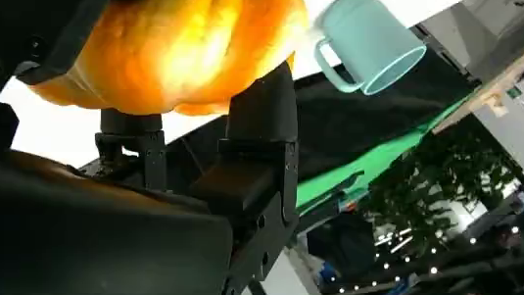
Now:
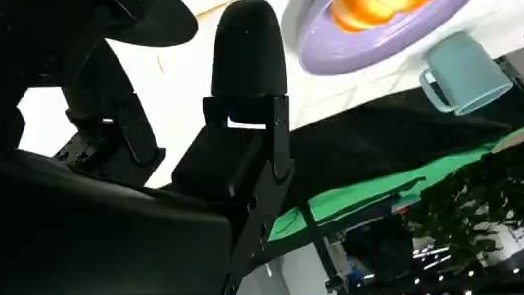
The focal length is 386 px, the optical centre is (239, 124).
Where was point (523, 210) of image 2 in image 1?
[471, 184]
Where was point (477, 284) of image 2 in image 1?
[440, 260]
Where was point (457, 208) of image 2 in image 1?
[412, 191]
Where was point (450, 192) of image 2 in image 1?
[402, 177]
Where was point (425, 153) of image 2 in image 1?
[356, 145]
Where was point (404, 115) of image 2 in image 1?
[328, 105]
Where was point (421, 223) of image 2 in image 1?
[379, 212]
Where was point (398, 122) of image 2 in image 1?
[322, 114]
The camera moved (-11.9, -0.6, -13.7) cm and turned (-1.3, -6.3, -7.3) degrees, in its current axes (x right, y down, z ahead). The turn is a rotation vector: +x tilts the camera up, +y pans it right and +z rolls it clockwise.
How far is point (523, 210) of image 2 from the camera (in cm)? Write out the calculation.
Same point in image 1: (471, 184)
Lens distortion: small
With the camera's turn undone = (471, 184) rotated by (1.3, 6.3, 7.3) degrees = (522, 213)
Parallax in y = 213 - 210 = 3 px, too small to triangulate
Depth by eye ≈ 353.0 cm
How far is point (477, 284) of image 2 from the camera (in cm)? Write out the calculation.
Same point in image 1: (440, 260)
Lens distortion: small
With the camera's turn undone = (440, 260) rotated by (1.3, 6.3, 7.3) degrees = (475, 287)
Parallax in y = 287 - 284 = 3 px, too small to triangulate
Depth by eye ≈ 507.9 cm
